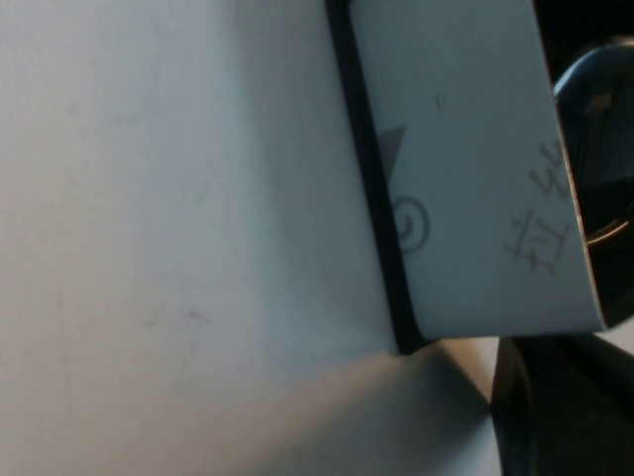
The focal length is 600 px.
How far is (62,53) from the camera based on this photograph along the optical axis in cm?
10.9

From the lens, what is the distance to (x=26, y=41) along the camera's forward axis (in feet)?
0.349

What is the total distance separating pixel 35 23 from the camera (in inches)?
4.25

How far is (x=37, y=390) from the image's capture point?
0.097 m

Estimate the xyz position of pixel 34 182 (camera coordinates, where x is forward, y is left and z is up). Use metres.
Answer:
(0.103, 0.047, 0.011)

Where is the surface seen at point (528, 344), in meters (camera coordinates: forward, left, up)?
(0.100, -0.036, -0.016)

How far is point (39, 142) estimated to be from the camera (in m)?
0.104

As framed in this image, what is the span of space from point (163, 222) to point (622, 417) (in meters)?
0.080

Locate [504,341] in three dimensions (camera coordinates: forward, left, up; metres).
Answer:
(0.106, -0.034, -0.017)

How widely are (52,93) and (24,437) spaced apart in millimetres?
59

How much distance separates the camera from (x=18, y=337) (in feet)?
0.319

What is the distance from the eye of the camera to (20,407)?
3.79 inches

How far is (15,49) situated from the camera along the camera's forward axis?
0.346 feet

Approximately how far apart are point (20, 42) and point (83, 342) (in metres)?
0.054

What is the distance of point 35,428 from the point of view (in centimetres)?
9.7
